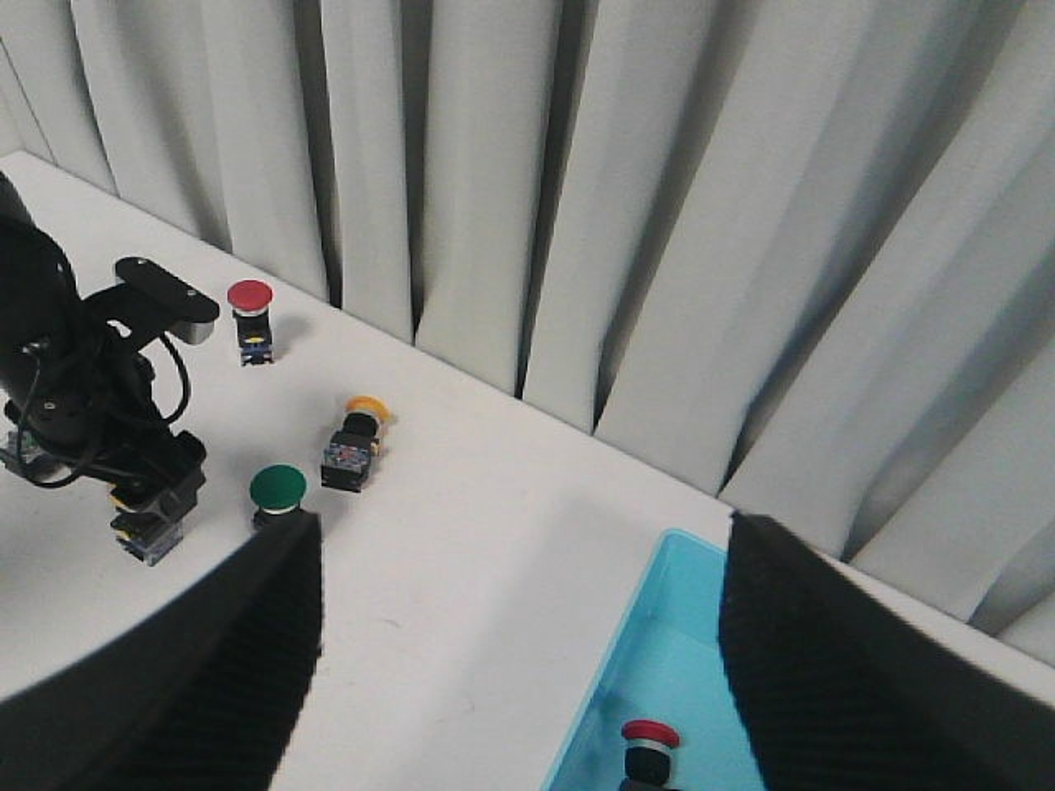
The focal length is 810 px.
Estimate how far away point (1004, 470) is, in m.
0.557
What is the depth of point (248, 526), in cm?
64.3
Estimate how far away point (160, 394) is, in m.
0.722
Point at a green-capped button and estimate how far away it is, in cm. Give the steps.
Position in the image: (276, 490)
Edges: (249, 488), (305, 488)
Size in pixels = 305 − 249 = 56 px
True size ≈ 3.9 cm
Depth = focal length × true size / size in pixels = 810 × 3.9 / 56 = 56.4 cm
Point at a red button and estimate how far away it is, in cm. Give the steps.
Position in the image: (251, 295)
Edges: (228, 295), (272, 295)
Size in pixels = 272 − 228 = 44 px
True size ≈ 3.7 cm
Depth = focal length × true size / size in pixels = 810 × 3.7 / 44 = 68.1 cm
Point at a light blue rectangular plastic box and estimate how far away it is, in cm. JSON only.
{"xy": [661, 671], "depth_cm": 59.8}
